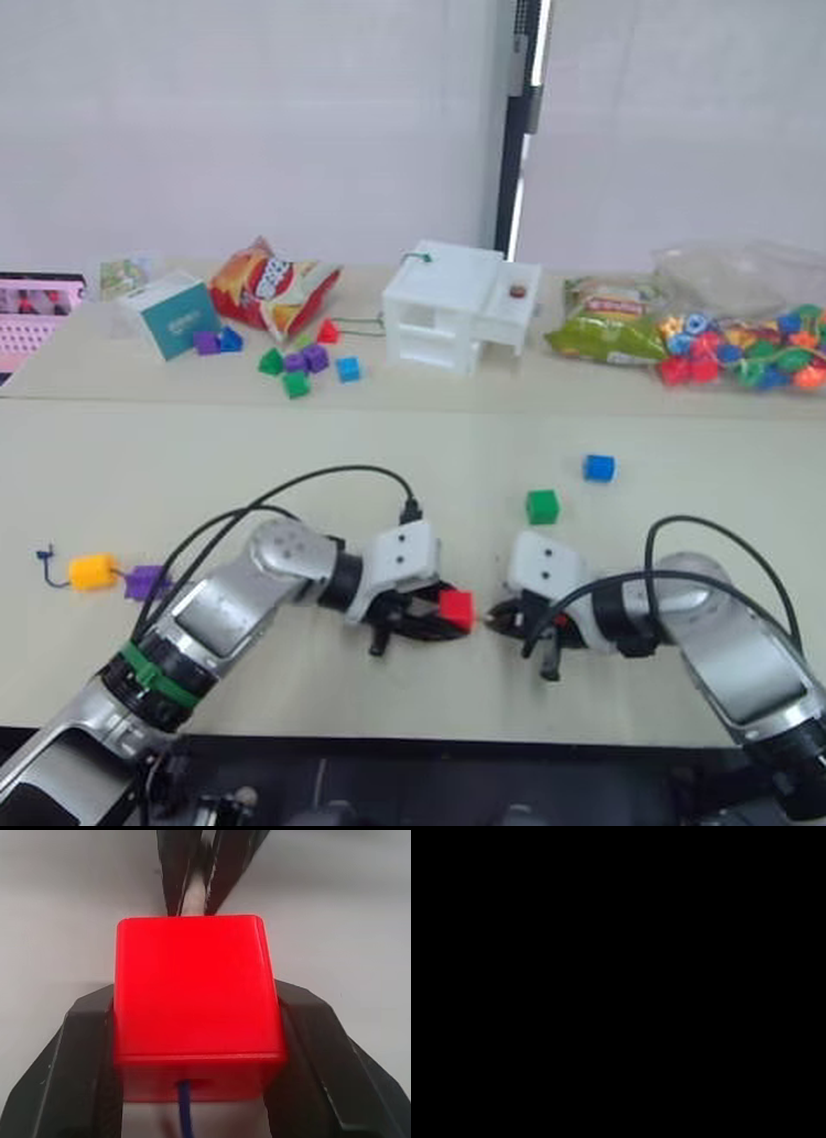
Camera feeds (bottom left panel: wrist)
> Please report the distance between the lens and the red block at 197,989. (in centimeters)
7.7 centimeters.
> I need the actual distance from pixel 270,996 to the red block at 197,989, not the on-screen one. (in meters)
0.013 meters.
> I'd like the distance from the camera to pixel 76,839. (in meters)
0.120 meters.
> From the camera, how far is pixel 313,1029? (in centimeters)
7.4 centimeters.
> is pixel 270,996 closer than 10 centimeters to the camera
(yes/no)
Yes.
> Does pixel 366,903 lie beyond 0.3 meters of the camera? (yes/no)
No.
